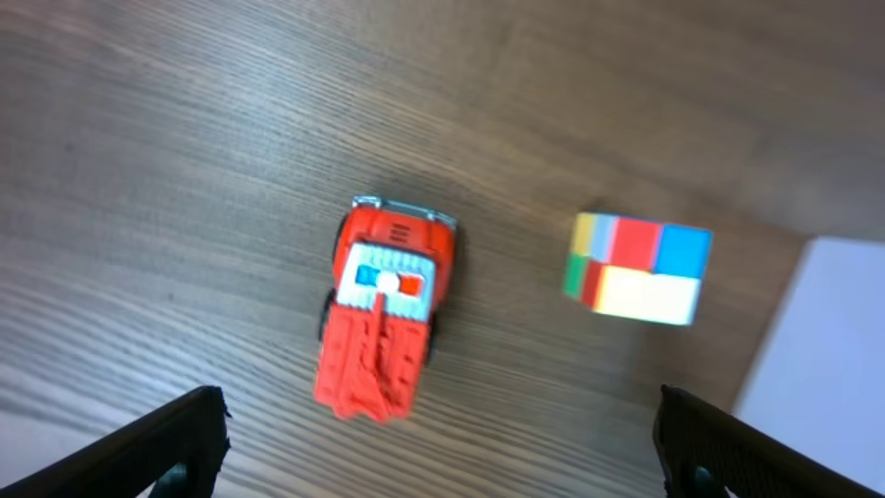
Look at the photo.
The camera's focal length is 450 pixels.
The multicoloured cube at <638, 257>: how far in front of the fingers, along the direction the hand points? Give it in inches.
about 4.9 inches

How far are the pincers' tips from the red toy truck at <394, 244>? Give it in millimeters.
about 125 millimeters

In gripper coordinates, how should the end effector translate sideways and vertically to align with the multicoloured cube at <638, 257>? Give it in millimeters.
95 millimeters right, 27 millimeters down

